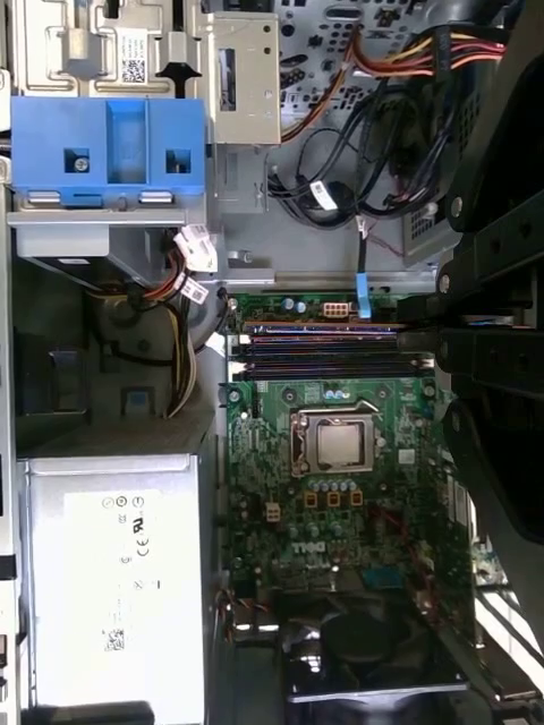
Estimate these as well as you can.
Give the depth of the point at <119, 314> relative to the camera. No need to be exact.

Roughly 14 inches from the viewpoint.

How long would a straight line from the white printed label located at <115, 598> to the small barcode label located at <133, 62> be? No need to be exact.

My estimate is 10 inches.

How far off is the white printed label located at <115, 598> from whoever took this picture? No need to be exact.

I'd say 8 inches.

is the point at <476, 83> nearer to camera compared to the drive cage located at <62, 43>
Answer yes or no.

No.

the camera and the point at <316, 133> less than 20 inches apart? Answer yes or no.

Yes.

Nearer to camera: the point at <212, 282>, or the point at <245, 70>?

The point at <245, 70> is nearer the lens.

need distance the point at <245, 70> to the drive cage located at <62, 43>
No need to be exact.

Somewhere around 3 inches.

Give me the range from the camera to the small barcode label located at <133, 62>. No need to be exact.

About 8 inches.

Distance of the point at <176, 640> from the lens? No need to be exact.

I'd say 8 inches.

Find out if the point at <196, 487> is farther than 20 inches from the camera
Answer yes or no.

No.

